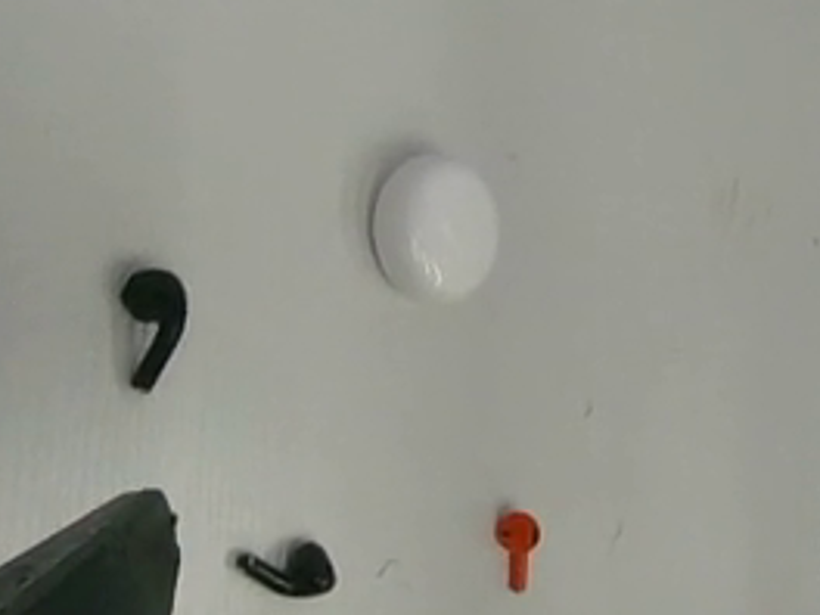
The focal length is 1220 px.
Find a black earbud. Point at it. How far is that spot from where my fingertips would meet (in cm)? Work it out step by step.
Where the fingertips would meet: pixel (496, 514), depth: about 14.9 cm
Black earbud: pixel (156, 296), depth: about 32.1 cm
Forward = object depth - fingertip depth = 32.1 - 14.9 = 17.2 cm
Right of the fingertips: about -9.3 cm
Down from the fingertips: about -3.5 cm
Distance = sqrt(forward^2 + right^2 + down^2) = sqrt(17.2^2 + (-9.3)^2 + (-3.5)^2) = 19.9 cm
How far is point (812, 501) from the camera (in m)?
0.661
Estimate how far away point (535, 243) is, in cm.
46.2
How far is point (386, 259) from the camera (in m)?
0.390
